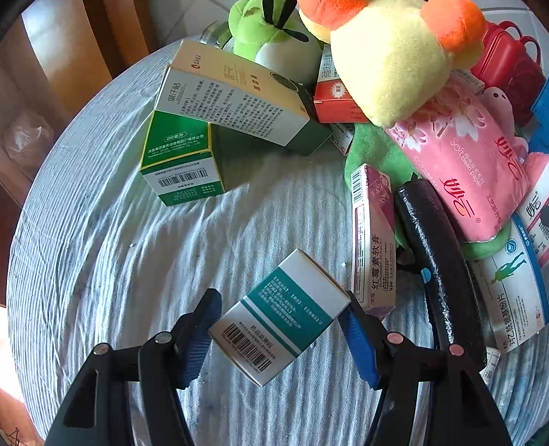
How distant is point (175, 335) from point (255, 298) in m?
0.038

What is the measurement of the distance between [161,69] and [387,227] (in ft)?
1.448

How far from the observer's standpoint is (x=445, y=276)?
11.3 cm

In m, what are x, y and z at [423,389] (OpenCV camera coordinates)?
(0.114, 0.125, 0.108)

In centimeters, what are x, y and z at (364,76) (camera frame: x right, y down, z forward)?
(4.5, -7.5, 9.1)

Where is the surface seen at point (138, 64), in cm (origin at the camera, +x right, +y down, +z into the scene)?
(-30.4, -36.0, 34.4)

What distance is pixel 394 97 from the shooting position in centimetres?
9.1

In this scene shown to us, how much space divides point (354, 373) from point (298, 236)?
0.109 meters

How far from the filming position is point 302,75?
197 millimetres

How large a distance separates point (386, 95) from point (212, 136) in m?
0.113

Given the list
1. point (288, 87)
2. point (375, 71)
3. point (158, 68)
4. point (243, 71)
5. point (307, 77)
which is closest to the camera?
point (375, 71)

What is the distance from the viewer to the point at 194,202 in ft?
0.579

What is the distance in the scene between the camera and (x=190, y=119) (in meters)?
0.149

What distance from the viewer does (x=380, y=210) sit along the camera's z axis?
0.463 ft

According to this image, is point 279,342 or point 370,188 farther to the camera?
point 370,188

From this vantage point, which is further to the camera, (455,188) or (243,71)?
(243,71)

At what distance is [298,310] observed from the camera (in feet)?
0.300

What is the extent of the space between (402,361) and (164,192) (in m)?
0.179

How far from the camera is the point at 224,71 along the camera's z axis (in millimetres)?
128

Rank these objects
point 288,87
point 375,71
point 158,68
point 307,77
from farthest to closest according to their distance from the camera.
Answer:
point 158,68 > point 307,77 > point 288,87 > point 375,71

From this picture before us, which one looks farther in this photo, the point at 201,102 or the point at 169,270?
the point at 169,270

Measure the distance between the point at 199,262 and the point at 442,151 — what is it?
0.607ft

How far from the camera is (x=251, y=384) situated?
120mm
